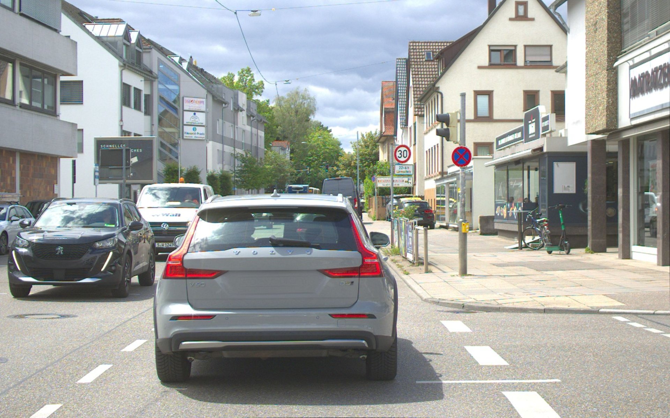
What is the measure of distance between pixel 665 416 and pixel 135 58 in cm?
7452

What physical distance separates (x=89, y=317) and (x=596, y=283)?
9.00m

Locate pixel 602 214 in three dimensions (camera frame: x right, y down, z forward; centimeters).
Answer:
(684, 25, 3026)

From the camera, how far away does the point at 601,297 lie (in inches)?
653

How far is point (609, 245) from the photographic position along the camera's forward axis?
99.3ft

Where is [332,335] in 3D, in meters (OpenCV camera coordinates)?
(0.00, 0.89, 8.12)

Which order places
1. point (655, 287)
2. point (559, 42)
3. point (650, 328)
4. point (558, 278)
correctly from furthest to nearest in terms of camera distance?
point (559, 42)
point (558, 278)
point (655, 287)
point (650, 328)

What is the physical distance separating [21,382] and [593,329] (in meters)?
6.66

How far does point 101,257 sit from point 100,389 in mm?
9211

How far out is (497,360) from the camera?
10738mm

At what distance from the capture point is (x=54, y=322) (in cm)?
1419

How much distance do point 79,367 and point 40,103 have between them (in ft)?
133

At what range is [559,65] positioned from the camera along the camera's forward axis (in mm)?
65970

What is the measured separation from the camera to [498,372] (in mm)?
9973

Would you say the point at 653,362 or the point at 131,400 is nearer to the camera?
the point at 131,400

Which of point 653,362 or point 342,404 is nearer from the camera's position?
point 342,404

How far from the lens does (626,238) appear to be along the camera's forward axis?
3369 centimetres

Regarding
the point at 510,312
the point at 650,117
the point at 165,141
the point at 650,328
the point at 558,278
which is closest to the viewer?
the point at 650,328

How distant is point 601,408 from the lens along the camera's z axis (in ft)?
26.7

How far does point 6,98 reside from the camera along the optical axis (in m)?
45.2

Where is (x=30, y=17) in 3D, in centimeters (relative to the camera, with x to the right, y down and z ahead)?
(-1165, -717, 4607)

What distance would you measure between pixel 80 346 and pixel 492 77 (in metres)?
56.0

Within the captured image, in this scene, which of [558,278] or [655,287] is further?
[558,278]
